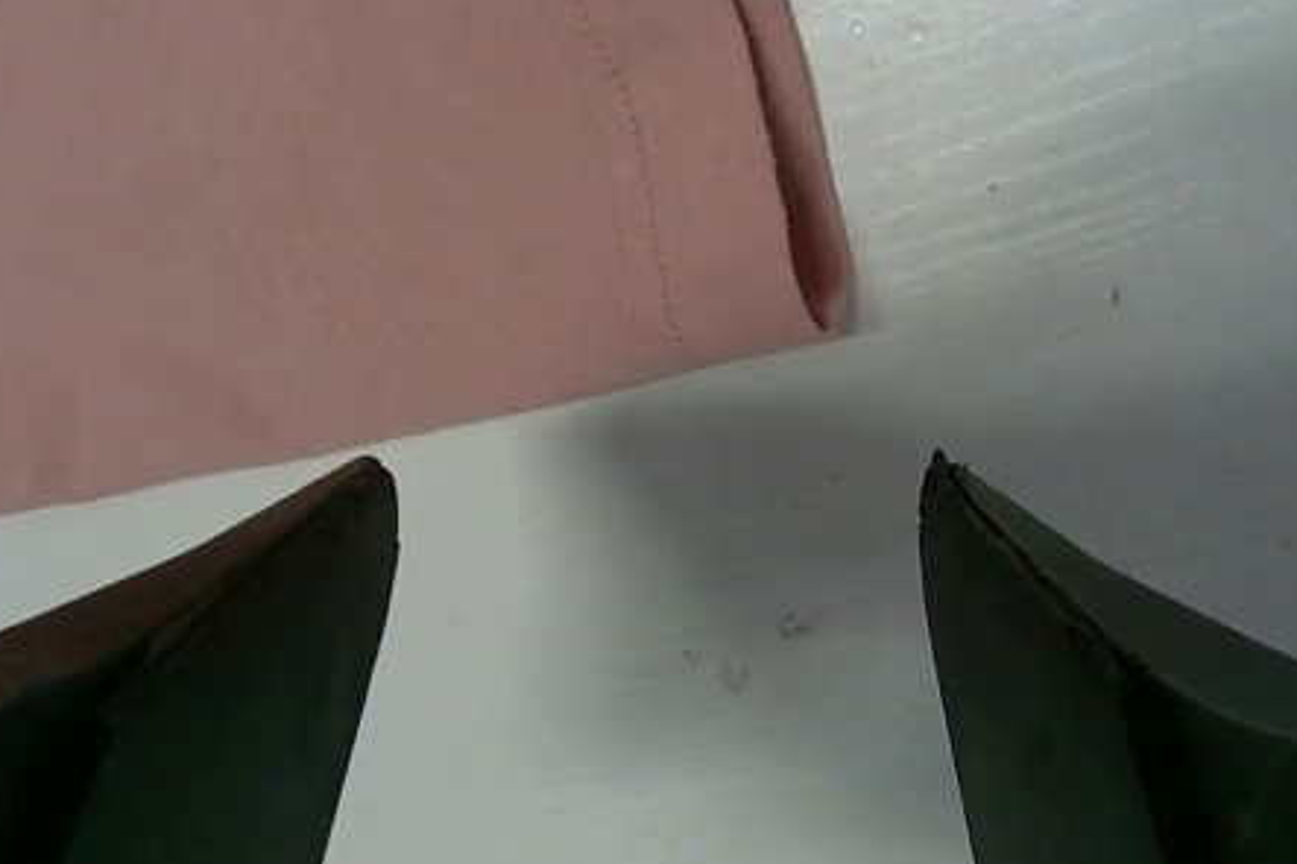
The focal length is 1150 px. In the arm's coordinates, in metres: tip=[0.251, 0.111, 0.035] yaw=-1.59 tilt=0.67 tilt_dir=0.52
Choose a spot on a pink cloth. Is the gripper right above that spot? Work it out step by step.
Pink cloth: pixel (285, 60)
Spot straight below the gripper: (730, 422)
Error right in the picture ≈ -0.073 m
Error up in the picture ≈ 0.051 m
Picture right, in the arm's axes = (cos(yaw), sin(yaw)) = (cos(-1.59), sin(-1.59)) = (-0.019, -1.000)
Picture up, in the arm's axes = (-sin(yaw), cos(yaw)) = (1.000, -0.019)
Move = error right × picture right + error up × picture up = -0.073 × (-0.019, -1.000) + 0.051 × (1.000, -0.019) = (0.052, 0.072) m
Goal = tip + move = (0.251, 0.111) + (0.052, 0.072) = (0.303, 0.183) m
Distance to move = √(0.052² + 0.072²) = 0.089 m
Lined up (within 0.02 m)? 0.089 ≥ 0.02, so no
